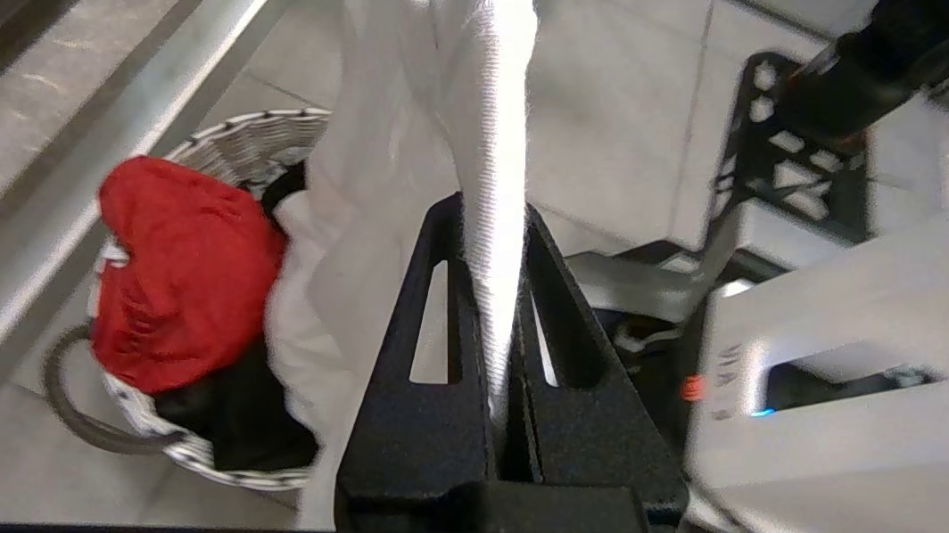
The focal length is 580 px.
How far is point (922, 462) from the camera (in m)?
0.278
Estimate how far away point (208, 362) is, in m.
0.502
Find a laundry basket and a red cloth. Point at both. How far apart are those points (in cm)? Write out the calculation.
Laundry basket: at (243, 151), depth ≈ 62.9 cm
Red cloth: at (200, 239), depth ≈ 51.0 cm
Offset across the image ≈ 9.5 cm
Depth offset = 62.9 − 51.0 = 11.9 cm
Total distance = √(offset across the image² + depth offset²) = √(9.5² + 11.9²) = 15.2 cm
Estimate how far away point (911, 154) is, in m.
1.351
